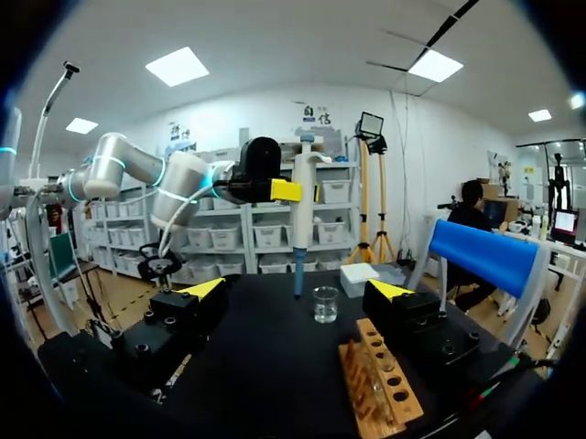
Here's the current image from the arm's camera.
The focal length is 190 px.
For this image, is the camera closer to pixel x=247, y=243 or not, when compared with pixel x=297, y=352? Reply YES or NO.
NO
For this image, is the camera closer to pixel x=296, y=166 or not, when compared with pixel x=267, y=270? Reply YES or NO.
YES
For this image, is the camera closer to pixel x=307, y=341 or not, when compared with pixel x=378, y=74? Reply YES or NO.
YES
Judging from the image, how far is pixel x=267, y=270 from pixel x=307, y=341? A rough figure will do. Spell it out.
one hundred seventy centimetres
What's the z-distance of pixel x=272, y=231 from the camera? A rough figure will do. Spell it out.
one hundred ninety-one centimetres
